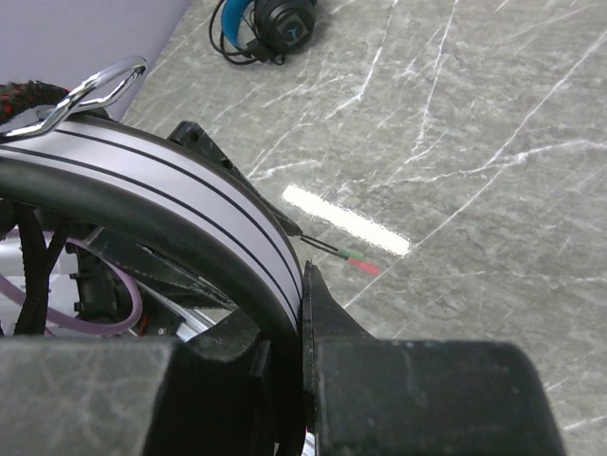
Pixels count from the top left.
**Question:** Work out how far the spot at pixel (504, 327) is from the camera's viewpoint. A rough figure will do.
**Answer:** around 19 inches

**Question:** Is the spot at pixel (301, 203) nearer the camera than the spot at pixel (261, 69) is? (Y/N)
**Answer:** Y

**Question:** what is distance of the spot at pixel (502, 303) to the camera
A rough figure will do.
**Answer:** around 19 inches

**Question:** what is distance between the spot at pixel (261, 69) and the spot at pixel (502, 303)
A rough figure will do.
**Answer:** around 22 inches

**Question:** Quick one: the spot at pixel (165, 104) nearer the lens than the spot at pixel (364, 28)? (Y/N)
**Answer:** N

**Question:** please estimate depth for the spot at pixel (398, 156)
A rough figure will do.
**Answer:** around 23 inches

